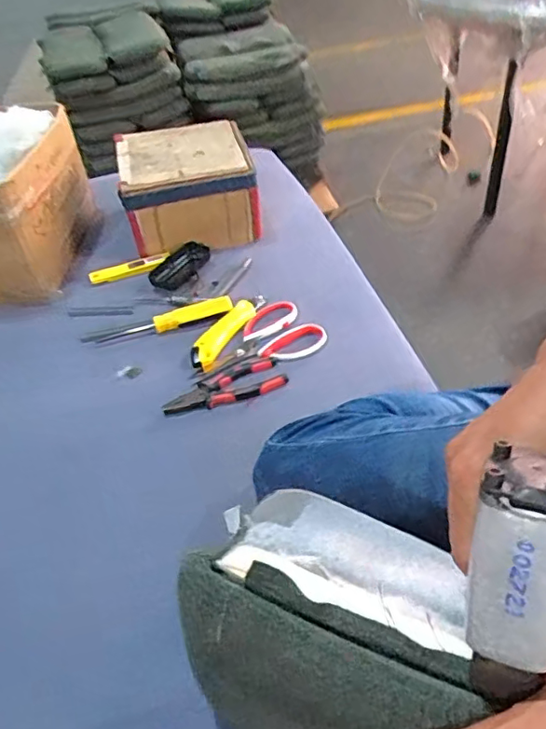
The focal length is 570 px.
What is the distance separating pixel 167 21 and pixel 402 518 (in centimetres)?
256.7

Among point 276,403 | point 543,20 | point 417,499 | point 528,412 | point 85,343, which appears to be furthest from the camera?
point 543,20

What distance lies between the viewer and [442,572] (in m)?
0.359

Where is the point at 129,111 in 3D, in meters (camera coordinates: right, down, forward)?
(-0.518, -0.910, 2.049)

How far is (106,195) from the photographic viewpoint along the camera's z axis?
1080 mm

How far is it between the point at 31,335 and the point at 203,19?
2.096 metres

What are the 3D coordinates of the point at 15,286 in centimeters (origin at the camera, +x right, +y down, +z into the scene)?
(-39.9, -12.0, 88.2)

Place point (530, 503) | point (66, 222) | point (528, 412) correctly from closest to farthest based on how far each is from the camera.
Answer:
point (530, 503) → point (528, 412) → point (66, 222)

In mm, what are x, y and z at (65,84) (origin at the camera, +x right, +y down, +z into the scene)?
(-688, -929, 1890)

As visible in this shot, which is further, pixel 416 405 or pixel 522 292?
pixel 522 292

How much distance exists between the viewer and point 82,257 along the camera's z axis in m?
0.949

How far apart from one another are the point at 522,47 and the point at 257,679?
2.099 m

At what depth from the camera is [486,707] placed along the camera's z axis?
28.2 cm

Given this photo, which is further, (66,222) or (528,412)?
(66,222)

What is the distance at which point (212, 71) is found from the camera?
6.903 ft

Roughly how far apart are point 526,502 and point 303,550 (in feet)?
0.545

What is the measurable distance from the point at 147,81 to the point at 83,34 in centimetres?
60.7

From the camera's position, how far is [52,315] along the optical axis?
873 millimetres

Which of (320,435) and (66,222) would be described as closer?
(320,435)

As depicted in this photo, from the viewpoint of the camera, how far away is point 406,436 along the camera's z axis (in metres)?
0.486

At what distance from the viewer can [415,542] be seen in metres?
0.373

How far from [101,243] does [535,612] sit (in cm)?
92.9

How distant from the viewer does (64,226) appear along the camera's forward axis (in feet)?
3.006
